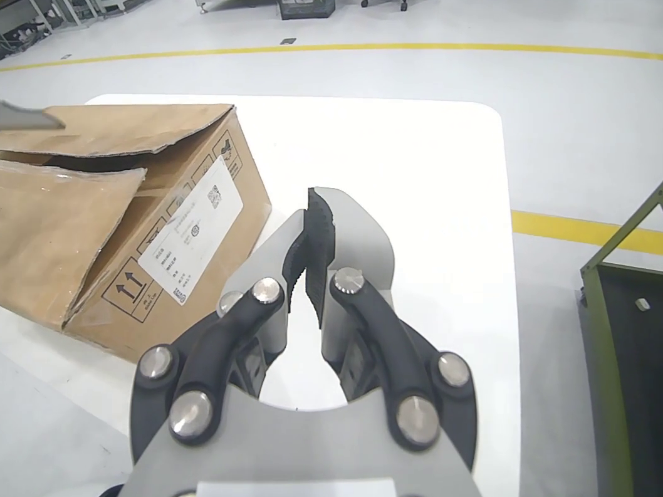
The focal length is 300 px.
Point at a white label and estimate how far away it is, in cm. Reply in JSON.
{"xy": [176, 258], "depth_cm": 26.1}
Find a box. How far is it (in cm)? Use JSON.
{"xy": [51, 256], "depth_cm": 20.3}
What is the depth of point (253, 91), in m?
1.91
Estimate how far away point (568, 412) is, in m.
0.68
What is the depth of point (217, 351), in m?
0.07
